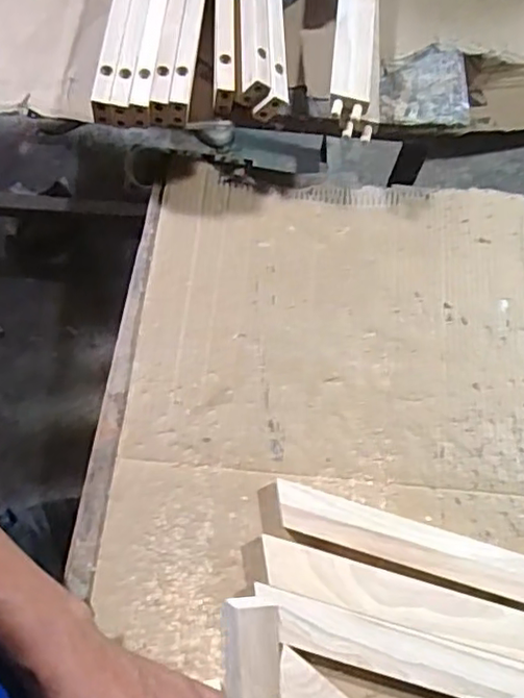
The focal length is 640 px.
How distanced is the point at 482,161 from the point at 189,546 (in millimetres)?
1419

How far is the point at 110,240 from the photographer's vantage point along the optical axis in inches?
57.83

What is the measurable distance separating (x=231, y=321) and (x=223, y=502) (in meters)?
0.200

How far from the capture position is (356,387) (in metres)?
0.709

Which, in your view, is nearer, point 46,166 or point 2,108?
point 2,108

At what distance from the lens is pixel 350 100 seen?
691 millimetres

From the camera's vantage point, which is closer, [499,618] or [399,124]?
[499,618]

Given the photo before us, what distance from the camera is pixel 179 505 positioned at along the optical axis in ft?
2.146

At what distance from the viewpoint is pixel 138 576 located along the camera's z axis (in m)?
0.630

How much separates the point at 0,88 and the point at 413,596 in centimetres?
69.2

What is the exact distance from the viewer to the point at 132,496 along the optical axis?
2.142 feet

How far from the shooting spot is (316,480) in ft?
2.204

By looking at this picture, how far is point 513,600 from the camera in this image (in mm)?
621

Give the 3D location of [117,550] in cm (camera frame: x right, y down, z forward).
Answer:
(-14.3, 19.9, 63.6)

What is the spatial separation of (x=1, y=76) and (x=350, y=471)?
590mm

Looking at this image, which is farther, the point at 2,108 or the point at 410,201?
the point at 410,201

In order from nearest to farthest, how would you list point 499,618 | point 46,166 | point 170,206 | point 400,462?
point 499,618 < point 400,462 < point 170,206 < point 46,166

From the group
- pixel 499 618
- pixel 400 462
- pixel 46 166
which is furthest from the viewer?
pixel 46 166

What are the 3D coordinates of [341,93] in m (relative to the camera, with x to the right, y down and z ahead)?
(0.087, -0.279, 0.686)

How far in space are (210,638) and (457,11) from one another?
0.797m

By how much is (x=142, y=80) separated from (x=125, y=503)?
1.458 ft

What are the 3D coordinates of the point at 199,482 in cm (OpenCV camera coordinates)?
(-6.4, 13.8, 66.3)

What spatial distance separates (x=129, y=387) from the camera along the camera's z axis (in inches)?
27.60
